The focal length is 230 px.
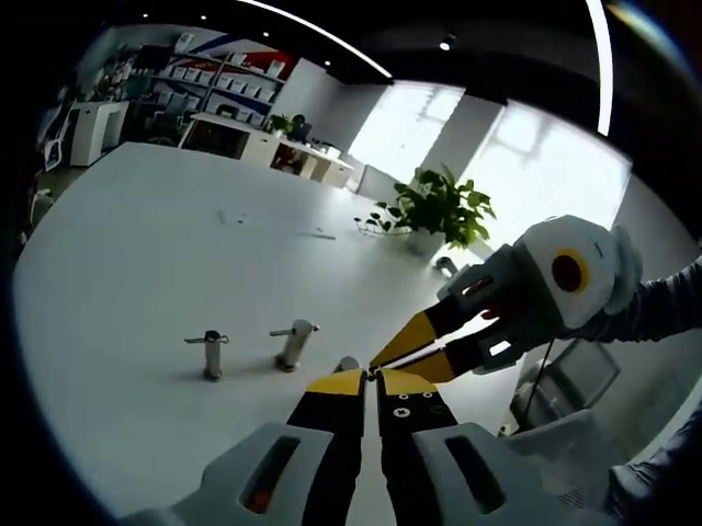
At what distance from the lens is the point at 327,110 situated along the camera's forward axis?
4636mm

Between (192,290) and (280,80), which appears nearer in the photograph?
(192,290)

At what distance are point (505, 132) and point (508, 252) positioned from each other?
3.124 m

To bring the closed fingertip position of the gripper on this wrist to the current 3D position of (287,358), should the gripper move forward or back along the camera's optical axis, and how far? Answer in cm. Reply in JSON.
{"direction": "forward", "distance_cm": 10.4}

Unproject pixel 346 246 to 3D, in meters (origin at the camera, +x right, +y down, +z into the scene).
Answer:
(-0.051, -0.057, 0.603)

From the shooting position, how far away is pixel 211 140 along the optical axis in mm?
3282

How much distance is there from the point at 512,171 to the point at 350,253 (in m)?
2.606

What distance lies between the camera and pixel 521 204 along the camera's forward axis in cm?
210.4

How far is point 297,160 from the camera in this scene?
351.8 cm

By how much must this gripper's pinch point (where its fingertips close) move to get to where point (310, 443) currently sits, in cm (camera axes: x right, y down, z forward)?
(-1.9, -0.9, -6.5)

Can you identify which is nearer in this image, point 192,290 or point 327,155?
point 192,290

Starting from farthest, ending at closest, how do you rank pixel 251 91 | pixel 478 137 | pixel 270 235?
pixel 251 91 → pixel 478 137 → pixel 270 235

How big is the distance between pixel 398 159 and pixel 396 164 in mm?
100

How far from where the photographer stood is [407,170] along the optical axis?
3.267m

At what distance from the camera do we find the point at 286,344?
0.215 m

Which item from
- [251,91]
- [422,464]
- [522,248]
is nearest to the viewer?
[422,464]

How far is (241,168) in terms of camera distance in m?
0.737

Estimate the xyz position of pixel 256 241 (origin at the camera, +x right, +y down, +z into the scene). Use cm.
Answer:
(-20.7, -5.0, 40.4)

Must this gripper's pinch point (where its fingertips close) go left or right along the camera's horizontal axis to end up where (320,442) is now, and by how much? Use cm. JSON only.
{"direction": "left", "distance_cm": 1.6}

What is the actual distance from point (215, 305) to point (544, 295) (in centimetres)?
32.7

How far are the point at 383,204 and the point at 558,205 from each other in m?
2.262

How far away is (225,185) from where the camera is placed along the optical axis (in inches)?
21.16

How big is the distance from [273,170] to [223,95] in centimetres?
437.3

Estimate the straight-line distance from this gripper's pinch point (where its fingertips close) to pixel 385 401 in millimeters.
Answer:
39

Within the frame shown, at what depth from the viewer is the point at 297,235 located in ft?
1.679

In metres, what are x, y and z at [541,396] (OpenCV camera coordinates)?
(1.093, 0.798, 0.968)

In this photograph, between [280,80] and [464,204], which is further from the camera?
[280,80]
